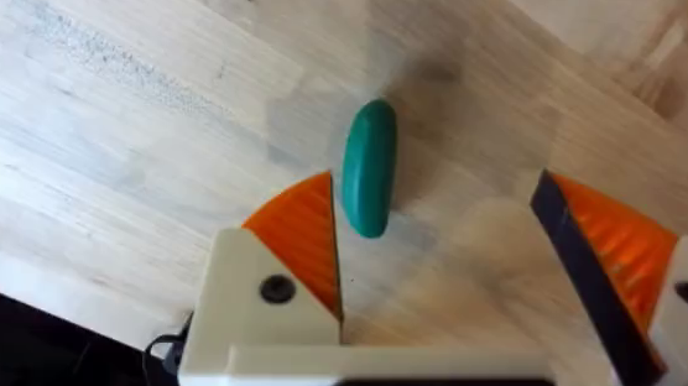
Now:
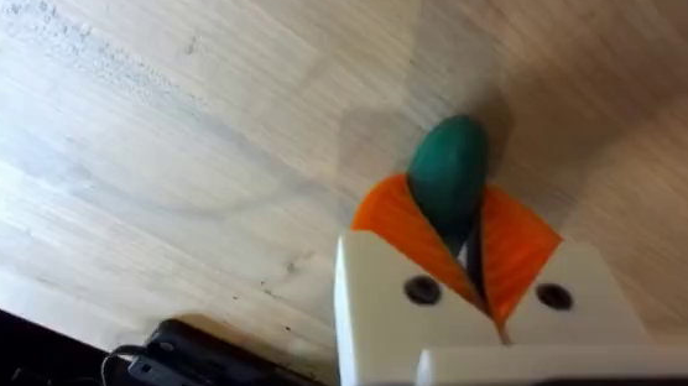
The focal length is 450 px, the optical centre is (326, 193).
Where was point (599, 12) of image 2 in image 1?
[476, 27]
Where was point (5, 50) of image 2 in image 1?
[94, 87]
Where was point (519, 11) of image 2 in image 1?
[427, 31]
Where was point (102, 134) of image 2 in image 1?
[155, 143]
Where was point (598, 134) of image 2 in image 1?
[497, 108]
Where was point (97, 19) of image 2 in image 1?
[158, 60]
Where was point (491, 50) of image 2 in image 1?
[415, 57]
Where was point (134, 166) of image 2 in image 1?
[177, 167]
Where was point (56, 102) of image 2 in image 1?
[125, 122]
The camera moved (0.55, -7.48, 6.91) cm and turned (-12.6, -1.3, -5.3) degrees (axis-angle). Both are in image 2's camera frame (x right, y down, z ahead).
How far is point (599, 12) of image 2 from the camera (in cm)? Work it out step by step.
In image 1: (476, 27)
Lens distortion: small
With the camera's turn undone = (476, 27) rotated by (12.6, 1.3, 5.3) degrees = (527, -82)
Disparity in y = -82 - 12 = -94 px
Pixels from centre = -82 - 193 = -275 px
Depth = (focal length · move down - pixels from centre · move ahead) / disparity = (450 · (-7.48) - (-275) · 6.91) / (-94) = (-3366 - (-1900.25)) / (-94) = -1465.75 / (-94) = 15.6 cm
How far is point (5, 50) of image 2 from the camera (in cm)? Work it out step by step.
In image 1: (94, 87)
Lens distortion: small
With the camera's turn undone = (94, 87) rotated by (12.6, 1.3, 5.3) degrees = (104, -46)
Disparity in x = 104 - 5 = 99 px
Pixels from centre = 104 - 326 = -222 px
Depth = (focal length · move right - pixels from centre · move ahead) / disparity = (450 · 0.55 - (-222) · 6.91) / 99 = (247.5 - (-1534.02)) / 99 = 1781.52 / 99 = 18.0 cm
